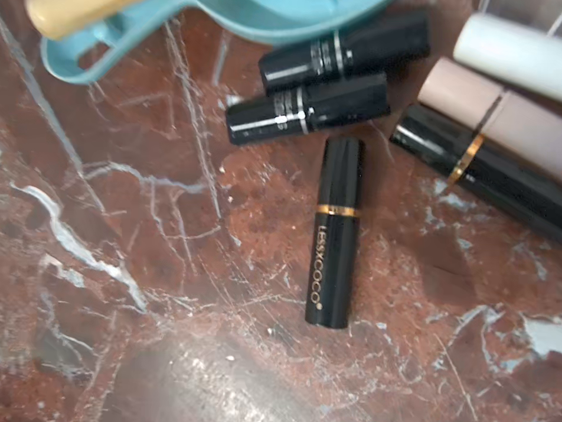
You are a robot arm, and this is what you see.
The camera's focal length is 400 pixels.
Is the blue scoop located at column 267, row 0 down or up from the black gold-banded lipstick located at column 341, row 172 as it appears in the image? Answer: Up
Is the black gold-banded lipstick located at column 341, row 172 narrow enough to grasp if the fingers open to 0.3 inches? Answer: No
